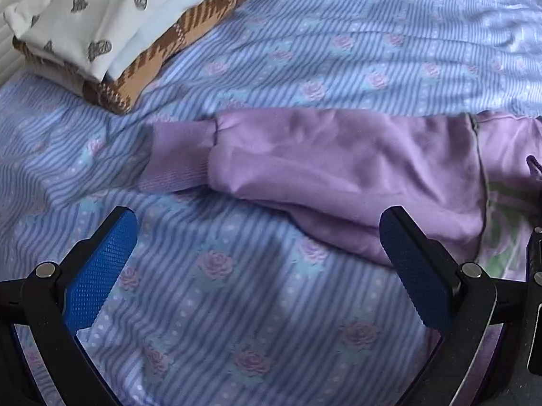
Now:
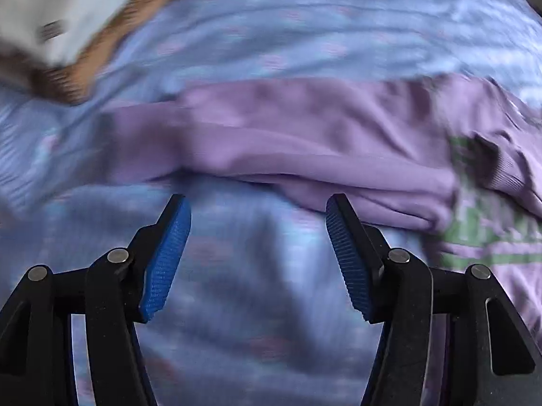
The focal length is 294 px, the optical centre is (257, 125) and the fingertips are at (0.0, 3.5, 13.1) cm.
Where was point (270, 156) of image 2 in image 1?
[287, 186]
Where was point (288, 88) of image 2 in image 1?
[321, 118]
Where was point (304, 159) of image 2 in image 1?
[321, 191]
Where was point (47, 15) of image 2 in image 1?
[98, 34]
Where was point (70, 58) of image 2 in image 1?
[116, 74]
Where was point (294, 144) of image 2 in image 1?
[314, 176]
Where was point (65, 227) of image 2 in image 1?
[92, 222]
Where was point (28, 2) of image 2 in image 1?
[81, 19]
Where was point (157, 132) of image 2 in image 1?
[188, 149]
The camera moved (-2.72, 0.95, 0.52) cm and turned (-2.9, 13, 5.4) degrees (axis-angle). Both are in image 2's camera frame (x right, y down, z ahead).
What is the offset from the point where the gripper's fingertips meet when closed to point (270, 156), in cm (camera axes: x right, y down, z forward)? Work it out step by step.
Same point in image 1: (287, 186)
Lens distortion: small
Corrected for the turn = (287, 186) rotated by (2.9, -13, -5.4) degrees = (225, 171)
Parallax in x = 225 - 270 = -45 px
Pixels from centre = 225 - 257 = -32 px
Depth = (focal length · move right - pixels from centre · move ahead) / parallax = (294 · (-2.72) - (-32) · 0.52) / (-45) = (-799.68 - (-16.64)) / (-45) = -783.04 / (-45) = 17.4 cm
Right of the camera = (x - centre x) · depth / focal length = (270 - 257) · 17.4 / 294 = 0.8 cm
Down from the camera = (y - centre y) · depth / focal length = (156 - 125) · 17.4 / 294 = 1.8 cm
Offset = (right, down, depth) - fingertips = (0.8, 1.8, 17.4) - (0.0, 3.5, 13.1) = (0.8, -1.7, 4.3) cm
Between the fingers? no
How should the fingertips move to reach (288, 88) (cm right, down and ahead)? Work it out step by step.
Same point in image 1: (321, 118)
Lens distortion: small
Corrected for the turn = (321, 118) rotated by (2.9, -13, -5.4) degrees = (252, 101)
Parallax in x = 252 - 288 = -36 px
Pixels from centre = 252 - 257 = -5 px
Depth = (focal length · move right - pixels from centre · move ahead) / parallax = (294 · (-2.72) - (-5) · 0.52) / (-36) = (-799.68 - (-2.6)) / (-36) = -797.08 / (-36) = 22.1 cm
Right of the camera = (x - centre x) · depth / focal length = (288 - 257) · 22.1 / 294 = 2.3 cm
Down from the camera = (y - centre y) · depth / focal length = (88 - 125) · 22.1 / 294 = -2.8 cm
Offset = (right, down, depth) - fingertips = (2.3, -2.8, 22.1) - (0.0, 3.5, 13.1) = (2.3, -6.3, 9.0) cm
Between the fingers? no
